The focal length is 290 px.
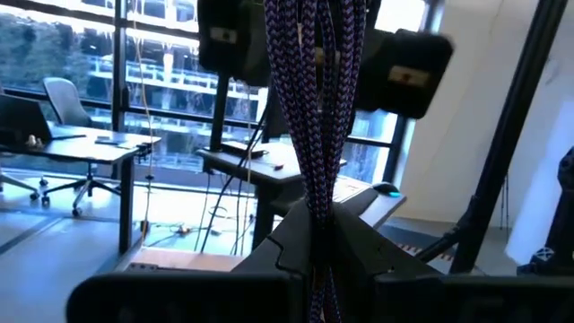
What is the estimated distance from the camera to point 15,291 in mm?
1595

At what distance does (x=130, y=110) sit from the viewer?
3225mm

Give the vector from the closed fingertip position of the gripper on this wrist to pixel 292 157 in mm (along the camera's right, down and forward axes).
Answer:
(4, -52, 1252)

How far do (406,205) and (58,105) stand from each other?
3624 mm

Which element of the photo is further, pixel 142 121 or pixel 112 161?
pixel 142 121

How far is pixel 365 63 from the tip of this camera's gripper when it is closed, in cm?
13.8

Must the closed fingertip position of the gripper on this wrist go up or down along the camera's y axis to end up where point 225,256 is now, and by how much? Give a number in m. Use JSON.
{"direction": "down", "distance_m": 0.222}

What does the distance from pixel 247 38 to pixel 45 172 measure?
3769 mm

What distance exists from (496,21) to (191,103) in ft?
10.690

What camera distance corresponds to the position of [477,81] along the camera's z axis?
2.969m

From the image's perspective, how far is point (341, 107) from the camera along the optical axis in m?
0.087

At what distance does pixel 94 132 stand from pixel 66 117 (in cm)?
50.8

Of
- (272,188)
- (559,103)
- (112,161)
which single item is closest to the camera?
(272,188)

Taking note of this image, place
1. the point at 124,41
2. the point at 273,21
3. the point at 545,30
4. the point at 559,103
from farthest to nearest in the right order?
the point at 124,41, the point at 559,103, the point at 545,30, the point at 273,21

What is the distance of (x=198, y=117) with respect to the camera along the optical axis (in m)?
3.369

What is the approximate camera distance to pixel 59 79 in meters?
2.534

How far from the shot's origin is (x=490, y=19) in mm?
2797

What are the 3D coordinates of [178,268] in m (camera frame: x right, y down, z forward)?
(-0.260, 0.244, 0.677)

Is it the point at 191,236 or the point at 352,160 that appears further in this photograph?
the point at 352,160

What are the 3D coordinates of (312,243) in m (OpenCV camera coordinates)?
(0.007, 0.023, 0.086)

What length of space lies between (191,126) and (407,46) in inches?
135.22

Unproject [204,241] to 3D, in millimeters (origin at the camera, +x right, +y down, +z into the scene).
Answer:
(-656, 598, 2241)

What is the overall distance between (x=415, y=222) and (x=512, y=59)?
198.3 centimetres

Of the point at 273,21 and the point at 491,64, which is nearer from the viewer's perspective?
the point at 273,21

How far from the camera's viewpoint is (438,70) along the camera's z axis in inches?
7.95

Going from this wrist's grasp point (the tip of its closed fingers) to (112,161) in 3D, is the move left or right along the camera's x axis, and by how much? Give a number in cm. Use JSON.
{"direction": "left", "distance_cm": 99.1}

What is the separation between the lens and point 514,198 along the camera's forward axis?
3122mm
